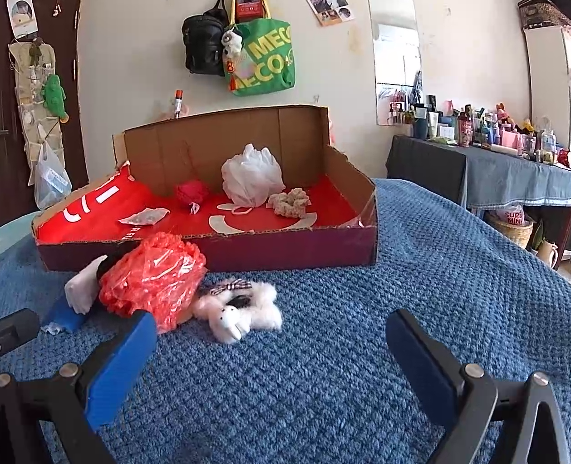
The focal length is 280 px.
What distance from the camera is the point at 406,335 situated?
0.291 feet

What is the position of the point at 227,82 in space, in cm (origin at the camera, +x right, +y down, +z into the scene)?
(-29.1, -76.9, 125.9)

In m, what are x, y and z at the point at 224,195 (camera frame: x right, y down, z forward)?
(-0.101, -0.061, 0.456)

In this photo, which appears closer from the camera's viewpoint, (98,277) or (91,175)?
(98,277)

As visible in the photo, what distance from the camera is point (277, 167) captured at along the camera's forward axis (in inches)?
16.08

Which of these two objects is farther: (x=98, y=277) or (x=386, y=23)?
(x=386, y=23)

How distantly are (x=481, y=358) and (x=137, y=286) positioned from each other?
0.674 ft

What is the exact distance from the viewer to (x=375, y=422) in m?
0.104

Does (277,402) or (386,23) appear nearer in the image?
(277,402)

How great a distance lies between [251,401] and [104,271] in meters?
0.149

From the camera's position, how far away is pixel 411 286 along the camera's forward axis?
20.3 cm

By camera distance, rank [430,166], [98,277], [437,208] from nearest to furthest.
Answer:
[98,277], [437,208], [430,166]

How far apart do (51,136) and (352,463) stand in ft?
5.269

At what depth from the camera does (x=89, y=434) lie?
0.038 m

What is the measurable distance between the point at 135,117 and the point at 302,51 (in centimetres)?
97.2

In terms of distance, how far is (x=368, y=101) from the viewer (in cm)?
132.7

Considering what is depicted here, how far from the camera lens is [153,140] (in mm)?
425

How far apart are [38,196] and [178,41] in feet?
3.499

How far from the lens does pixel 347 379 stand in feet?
0.432

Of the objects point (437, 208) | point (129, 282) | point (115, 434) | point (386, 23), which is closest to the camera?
point (115, 434)

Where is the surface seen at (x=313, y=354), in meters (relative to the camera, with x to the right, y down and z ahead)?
(0.017, 0.071, 0.150)

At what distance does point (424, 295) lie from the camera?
7.49 inches

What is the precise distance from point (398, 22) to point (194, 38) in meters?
1.099
